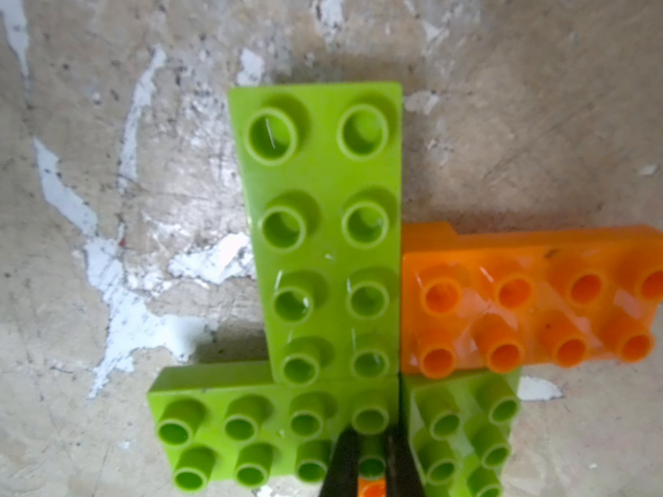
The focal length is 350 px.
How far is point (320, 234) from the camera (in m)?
0.07
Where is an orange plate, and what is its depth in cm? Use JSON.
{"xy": [510, 301], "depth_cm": 7.9}
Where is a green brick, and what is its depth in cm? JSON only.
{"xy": [318, 136], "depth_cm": 6.5}
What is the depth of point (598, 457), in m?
0.14
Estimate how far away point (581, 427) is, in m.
0.13
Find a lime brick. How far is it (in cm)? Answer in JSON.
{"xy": [242, 427], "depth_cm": 9.0}
